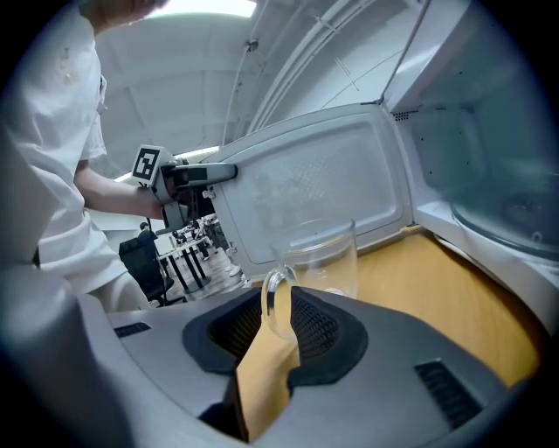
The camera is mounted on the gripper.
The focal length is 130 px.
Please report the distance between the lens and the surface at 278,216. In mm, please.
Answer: approximately 218 mm
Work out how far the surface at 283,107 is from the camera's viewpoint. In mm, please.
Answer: approximately 2393 mm
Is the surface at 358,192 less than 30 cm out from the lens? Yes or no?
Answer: yes
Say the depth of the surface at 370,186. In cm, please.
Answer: approximately 19.2 cm
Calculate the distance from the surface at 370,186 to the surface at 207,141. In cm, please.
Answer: approximately 442.4 cm
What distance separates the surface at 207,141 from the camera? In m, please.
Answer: approximately 3.307 m
